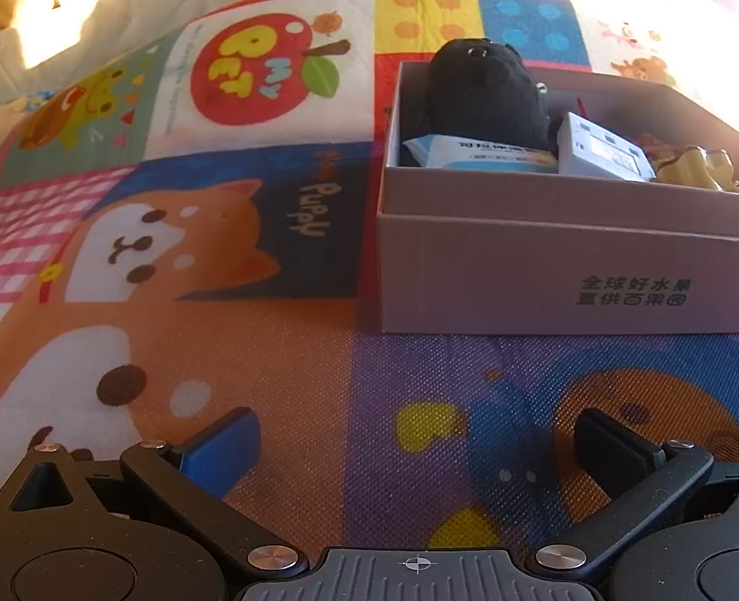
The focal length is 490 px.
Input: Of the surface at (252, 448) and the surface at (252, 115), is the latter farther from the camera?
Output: yes
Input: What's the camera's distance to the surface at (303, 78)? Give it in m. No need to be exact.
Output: 0.39 m
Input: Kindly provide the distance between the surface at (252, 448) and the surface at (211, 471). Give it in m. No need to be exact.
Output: 0.03 m
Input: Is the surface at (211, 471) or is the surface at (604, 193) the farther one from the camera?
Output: the surface at (604, 193)
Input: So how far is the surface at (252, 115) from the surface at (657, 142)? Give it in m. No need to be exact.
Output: 0.32 m
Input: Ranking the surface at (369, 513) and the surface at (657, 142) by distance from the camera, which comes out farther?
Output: the surface at (657, 142)
